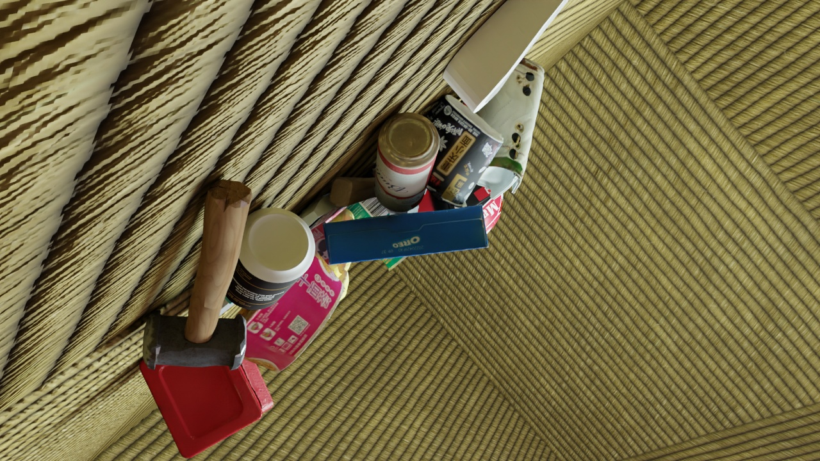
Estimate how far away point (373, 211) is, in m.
1.013
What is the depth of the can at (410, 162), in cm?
70.3
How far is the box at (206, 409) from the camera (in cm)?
86.4
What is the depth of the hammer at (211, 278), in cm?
49.6
